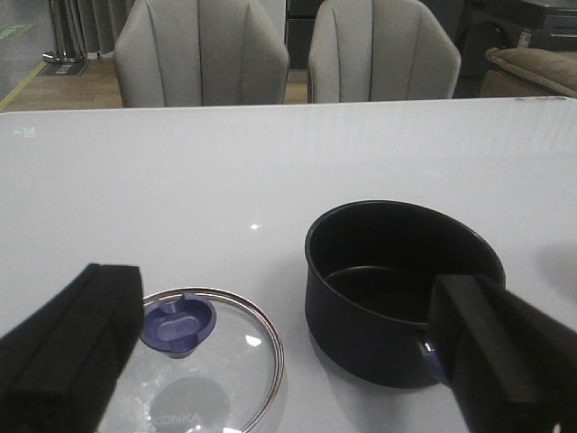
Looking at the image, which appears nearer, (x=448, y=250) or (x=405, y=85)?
(x=448, y=250)

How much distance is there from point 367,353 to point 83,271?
29.6cm

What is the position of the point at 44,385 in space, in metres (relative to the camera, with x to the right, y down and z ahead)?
(-0.038, 0.029, 0.069)

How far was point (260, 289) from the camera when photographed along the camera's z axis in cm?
46.0

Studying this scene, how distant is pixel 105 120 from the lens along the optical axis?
799mm

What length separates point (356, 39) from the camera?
1.31 meters

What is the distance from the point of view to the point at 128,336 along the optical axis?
0.307 feet

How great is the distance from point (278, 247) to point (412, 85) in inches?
39.66

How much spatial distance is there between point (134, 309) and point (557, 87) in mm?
1723

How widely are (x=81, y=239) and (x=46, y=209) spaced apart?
0.282 ft

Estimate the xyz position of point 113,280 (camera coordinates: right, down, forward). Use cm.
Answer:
(-3.8, 1.8, 9.5)

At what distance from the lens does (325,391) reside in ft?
1.20

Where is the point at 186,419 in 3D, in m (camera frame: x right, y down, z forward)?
(-0.079, 0.172, 0.343)

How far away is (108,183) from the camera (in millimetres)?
625

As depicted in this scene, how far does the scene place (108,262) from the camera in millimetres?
489

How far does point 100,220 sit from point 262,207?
0.666 ft

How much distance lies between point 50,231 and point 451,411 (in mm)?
465

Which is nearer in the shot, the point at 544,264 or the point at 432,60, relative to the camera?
the point at 544,264

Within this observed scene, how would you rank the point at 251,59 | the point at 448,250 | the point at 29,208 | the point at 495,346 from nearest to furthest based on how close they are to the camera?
the point at 495,346 < the point at 448,250 < the point at 29,208 < the point at 251,59

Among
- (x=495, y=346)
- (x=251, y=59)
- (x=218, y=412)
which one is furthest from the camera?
(x=251, y=59)

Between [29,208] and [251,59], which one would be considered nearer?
[29,208]

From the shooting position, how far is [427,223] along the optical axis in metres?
0.43

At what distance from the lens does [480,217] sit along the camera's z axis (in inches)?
23.46
